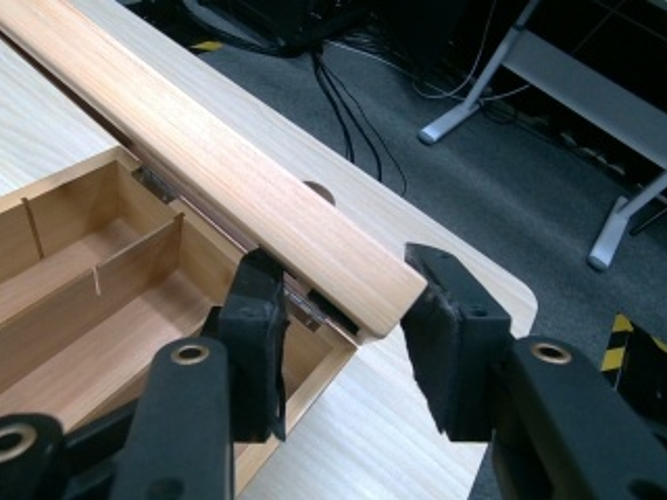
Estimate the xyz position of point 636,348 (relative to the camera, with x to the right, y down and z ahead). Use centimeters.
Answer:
(89.2, 29.2, 138.4)

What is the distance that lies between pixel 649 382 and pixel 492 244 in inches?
22.26

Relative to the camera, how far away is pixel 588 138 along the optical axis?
6.611 feet

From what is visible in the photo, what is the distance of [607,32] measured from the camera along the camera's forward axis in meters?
1.531

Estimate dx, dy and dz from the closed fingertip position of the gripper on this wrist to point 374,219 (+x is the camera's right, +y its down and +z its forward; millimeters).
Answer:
(40, -40, 360)

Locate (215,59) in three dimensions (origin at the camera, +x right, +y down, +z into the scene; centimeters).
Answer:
(-42.9, -69.3, 161.6)

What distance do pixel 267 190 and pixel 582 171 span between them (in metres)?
2.177

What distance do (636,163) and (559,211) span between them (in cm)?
54.7

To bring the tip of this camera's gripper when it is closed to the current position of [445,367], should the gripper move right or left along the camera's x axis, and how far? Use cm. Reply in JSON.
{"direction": "right", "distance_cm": 1.8}

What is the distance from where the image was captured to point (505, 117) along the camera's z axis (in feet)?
6.571

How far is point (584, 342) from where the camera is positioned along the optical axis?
1359 millimetres

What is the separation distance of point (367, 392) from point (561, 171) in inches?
72.78

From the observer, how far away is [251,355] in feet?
0.246

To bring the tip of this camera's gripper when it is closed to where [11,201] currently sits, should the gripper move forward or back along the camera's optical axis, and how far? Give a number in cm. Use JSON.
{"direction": "forward", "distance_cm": 15.2}

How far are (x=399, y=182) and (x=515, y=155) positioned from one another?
637 millimetres

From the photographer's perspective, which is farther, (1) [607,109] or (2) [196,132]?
(1) [607,109]

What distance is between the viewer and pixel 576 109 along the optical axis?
1687mm

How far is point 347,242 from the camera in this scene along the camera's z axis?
0.087 m

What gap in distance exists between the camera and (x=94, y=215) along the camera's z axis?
332mm

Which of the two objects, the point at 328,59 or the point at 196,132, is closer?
the point at 196,132

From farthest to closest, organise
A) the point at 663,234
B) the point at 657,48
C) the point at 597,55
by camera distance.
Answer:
the point at 663,234
the point at 597,55
the point at 657,48

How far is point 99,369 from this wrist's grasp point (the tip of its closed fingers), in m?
0.248

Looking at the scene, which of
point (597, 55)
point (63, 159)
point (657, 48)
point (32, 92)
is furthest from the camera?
point (597, 55)

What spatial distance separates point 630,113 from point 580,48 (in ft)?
0.916

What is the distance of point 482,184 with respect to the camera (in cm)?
167.5

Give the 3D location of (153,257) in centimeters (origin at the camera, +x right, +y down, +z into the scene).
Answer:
(-12.4, 0.5, 30.4)

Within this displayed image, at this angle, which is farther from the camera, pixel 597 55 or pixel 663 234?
pixel 663 234
